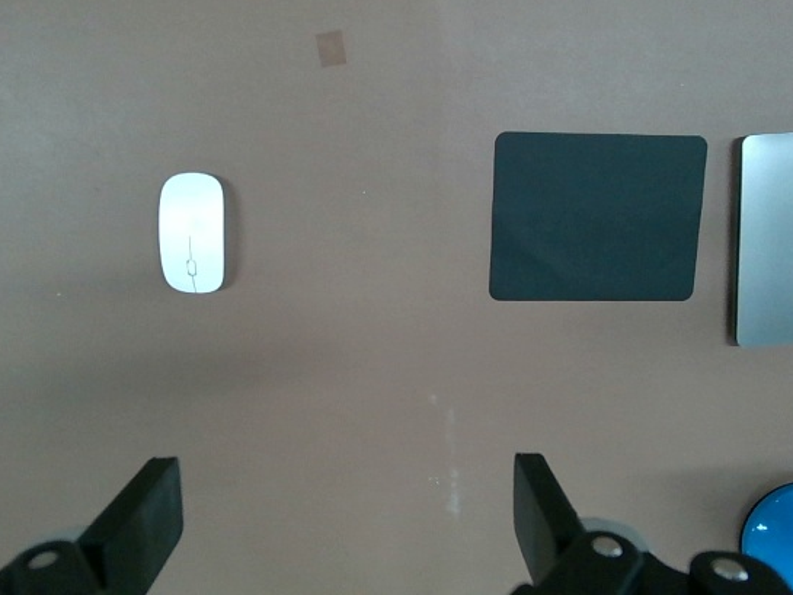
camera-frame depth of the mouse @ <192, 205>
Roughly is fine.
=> It's about 20 in away.
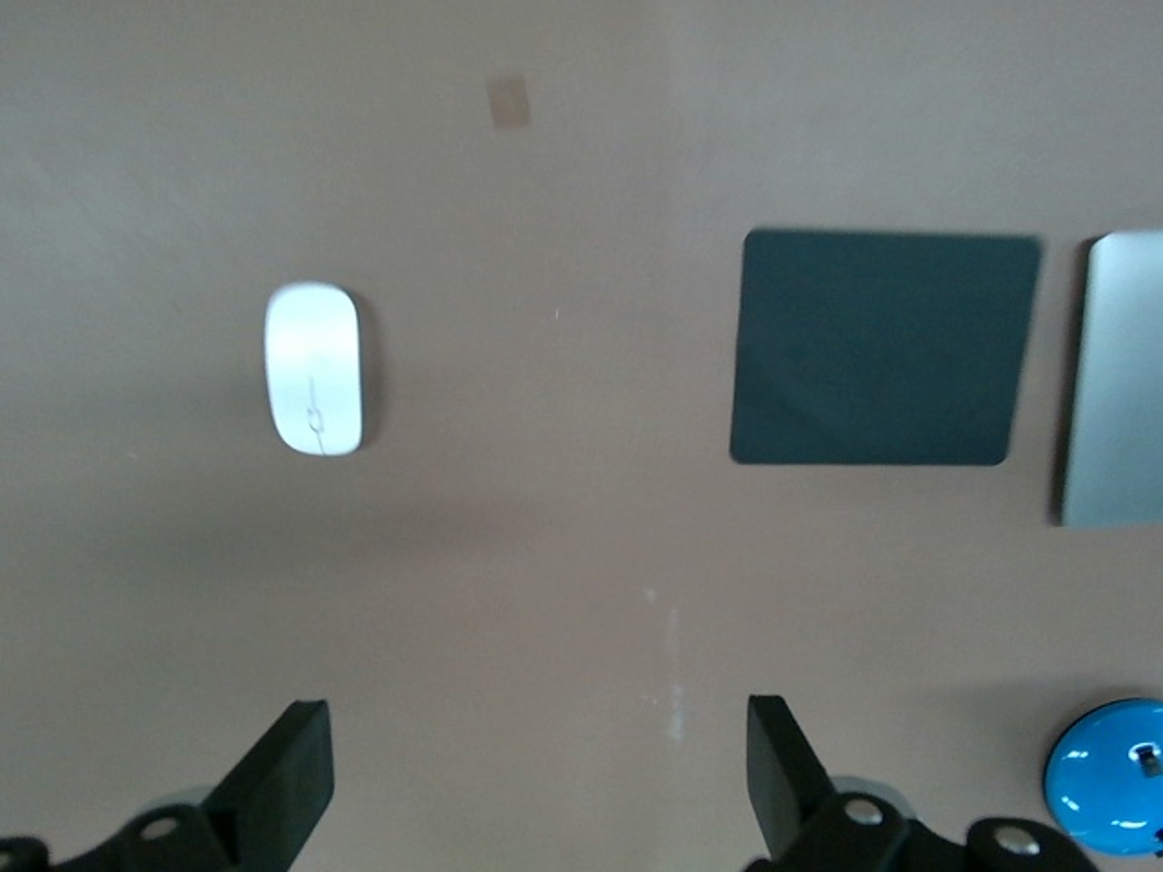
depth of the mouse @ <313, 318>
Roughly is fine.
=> It's about 18 in away.
